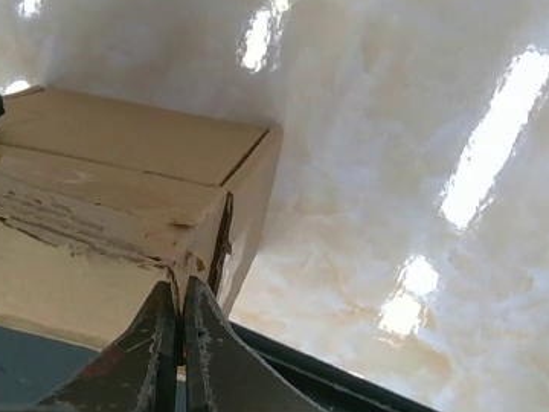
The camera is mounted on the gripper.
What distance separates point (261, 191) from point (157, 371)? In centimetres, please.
approx. 14.5 cm
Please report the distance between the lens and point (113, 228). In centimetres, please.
approx. 12.5 cm
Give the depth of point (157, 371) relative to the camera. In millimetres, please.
approx. 89 mm
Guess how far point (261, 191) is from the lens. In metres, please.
approx. 0.230 m
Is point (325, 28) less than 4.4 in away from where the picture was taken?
nope
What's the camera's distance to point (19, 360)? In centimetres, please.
approx. 30.8 cm
